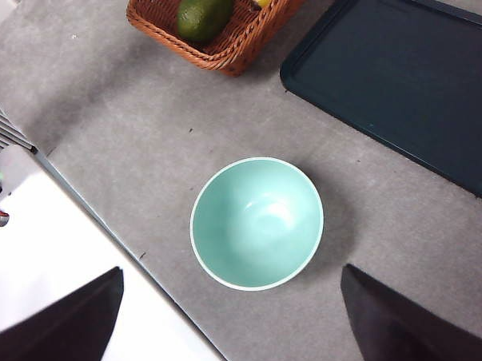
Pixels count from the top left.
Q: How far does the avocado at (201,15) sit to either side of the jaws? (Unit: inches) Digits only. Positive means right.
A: -1.4
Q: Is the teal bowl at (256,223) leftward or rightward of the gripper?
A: right
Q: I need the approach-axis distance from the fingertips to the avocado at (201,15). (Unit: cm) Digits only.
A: 35.8
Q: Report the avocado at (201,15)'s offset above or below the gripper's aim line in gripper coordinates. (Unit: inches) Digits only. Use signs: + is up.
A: 4.3
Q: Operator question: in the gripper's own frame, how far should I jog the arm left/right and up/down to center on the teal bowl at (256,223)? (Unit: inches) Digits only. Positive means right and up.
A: 1.0, -3.6
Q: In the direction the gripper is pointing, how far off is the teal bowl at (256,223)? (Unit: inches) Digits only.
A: 8.8
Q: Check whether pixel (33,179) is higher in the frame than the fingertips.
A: yes
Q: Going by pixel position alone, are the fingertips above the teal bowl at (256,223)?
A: no
